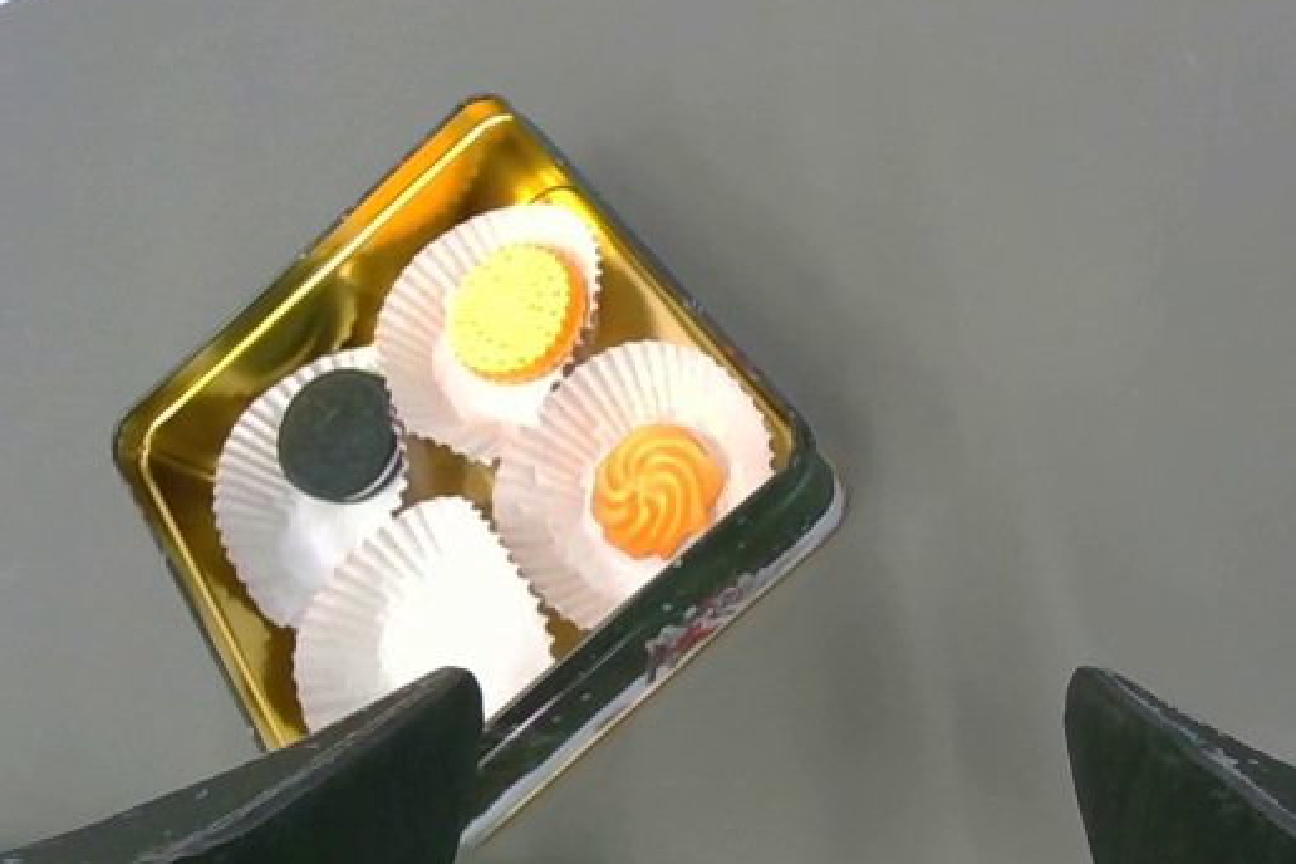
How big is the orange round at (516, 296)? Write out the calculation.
Actual size ≈ 4.8 cm
Endpoints: (516, 244), (516, 383)
Size in pixels = 383 - 244 = 139 px
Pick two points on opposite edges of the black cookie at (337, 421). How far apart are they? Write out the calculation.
Actual size ≈ 4.6 cm
Endpoints: (337, 370), (337, 503)
Size in pixels = 503 - 370 = 133 px
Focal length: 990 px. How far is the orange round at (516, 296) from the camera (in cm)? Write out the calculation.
Depth = focal length * actual size / size in pixels = 990 * 4.8 / 139 = 34.2 cm
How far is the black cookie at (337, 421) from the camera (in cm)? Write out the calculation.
Depth = focal length * actual size / size in pixels = 990 * 4.6 / 133 = 34.2 cm
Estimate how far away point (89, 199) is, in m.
0.43
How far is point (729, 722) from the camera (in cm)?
29.2
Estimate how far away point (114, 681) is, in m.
0.36
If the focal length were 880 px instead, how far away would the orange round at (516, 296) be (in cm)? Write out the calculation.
Depth = focal length * actual size / size in pixels = 880 * 4.8 / 139 = 30.4 cm
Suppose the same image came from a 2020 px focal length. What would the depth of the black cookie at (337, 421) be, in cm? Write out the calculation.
Depth = focal length * actual size / size in pixels = 2020 * 4.6 / 133 = 69.9 cm
